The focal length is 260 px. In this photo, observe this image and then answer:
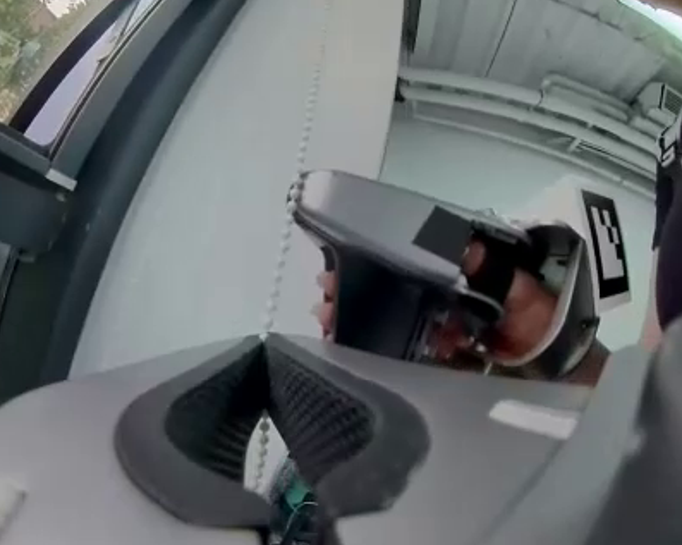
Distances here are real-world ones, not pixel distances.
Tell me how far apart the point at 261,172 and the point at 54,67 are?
0.394 metres

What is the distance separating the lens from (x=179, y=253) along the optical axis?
19.3 centimetres

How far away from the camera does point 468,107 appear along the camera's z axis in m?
1.562

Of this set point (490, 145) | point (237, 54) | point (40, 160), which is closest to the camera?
point (40, 160)

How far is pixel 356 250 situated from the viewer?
10.8 centimetres

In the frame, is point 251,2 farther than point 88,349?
Yes

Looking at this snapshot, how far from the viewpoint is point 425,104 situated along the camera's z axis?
5.771 ft

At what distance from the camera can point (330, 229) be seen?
4.17 inches

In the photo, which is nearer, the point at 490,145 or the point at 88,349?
the point at 88,349

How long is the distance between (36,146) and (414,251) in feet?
1.021

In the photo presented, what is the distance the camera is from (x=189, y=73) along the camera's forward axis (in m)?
0.205

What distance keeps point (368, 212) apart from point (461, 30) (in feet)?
6.942

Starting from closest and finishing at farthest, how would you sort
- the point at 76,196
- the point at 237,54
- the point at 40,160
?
1. the point at 40,160
2. the point at 76,196
3. the point at 237,54

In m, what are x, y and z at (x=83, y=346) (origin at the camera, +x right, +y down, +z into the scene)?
(-0.251, 0.095, 0.186)

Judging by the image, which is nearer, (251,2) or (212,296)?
(212,296)

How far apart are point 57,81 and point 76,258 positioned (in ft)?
1.026

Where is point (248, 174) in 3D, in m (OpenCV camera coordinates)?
(-0.077, -0.082, 0.198)

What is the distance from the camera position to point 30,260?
0.502ft

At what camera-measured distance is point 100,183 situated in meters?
0.166

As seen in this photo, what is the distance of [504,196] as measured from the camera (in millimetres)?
1782

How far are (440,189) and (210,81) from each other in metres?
1.828

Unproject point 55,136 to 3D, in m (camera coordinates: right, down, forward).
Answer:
(-0.265, -0.118, 0.126)

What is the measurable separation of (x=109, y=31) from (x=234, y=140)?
0.336 m
